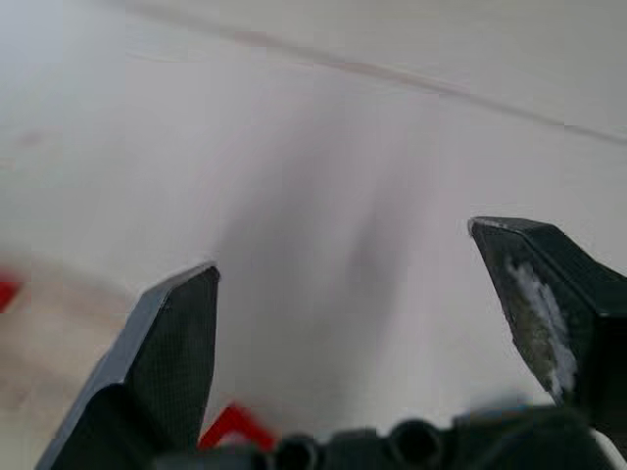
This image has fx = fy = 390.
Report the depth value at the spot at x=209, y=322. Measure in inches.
3.6

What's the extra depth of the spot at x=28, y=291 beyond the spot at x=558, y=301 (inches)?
4.0

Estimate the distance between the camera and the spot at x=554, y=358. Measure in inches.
2.7

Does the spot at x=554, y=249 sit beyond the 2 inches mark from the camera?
yes

